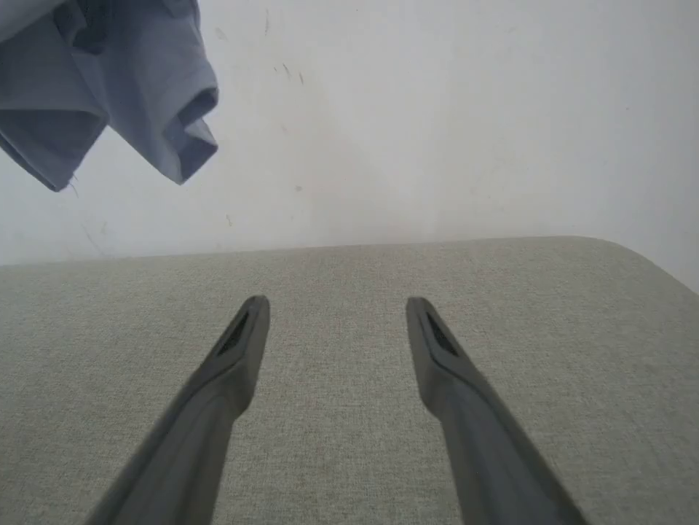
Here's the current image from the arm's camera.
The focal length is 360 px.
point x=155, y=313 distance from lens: 0.337 m
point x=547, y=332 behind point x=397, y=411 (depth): 0.064 m
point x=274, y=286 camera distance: 0.372 m
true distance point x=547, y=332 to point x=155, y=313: 0.351 m
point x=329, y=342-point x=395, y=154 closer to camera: point x=329, y=342
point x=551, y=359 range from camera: 0.272 m
